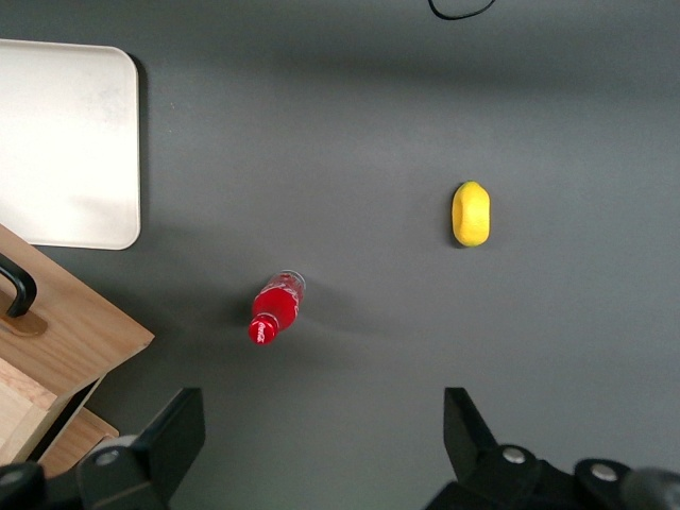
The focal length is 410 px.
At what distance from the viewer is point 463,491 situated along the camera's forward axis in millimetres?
80

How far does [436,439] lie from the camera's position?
0.630 meters

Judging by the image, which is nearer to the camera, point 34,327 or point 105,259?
point 34,327

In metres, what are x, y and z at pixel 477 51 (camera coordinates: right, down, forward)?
(0.176, -0.272, 0.541)

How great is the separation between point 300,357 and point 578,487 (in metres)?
0.539

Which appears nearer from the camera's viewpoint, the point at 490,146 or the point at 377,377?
the point at 490,146

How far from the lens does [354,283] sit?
590 millimetres

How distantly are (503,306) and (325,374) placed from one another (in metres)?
0.280

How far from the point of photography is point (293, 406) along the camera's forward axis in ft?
2.035

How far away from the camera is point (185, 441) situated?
12.7 centimetres

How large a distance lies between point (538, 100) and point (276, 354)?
51.2cm

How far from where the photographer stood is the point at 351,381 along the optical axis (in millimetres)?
614

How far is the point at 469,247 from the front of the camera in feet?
1.909

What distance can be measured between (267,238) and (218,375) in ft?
0.728

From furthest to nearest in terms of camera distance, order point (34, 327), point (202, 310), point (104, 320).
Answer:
point (202, 310) → point (104, 320) → point (34, 327)

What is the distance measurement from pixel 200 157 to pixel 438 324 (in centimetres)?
41.2

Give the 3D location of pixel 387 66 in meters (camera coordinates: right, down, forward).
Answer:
(0.056, -0.252, 0.543)

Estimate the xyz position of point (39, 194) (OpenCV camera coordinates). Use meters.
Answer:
(-0.428, -0.085, 0.568)

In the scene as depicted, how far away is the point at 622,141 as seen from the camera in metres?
0.560

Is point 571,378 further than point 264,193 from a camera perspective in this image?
Yes

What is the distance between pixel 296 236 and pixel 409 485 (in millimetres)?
430

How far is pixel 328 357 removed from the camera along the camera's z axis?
1.995 feet

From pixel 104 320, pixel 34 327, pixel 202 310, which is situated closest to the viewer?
pixel 34 327
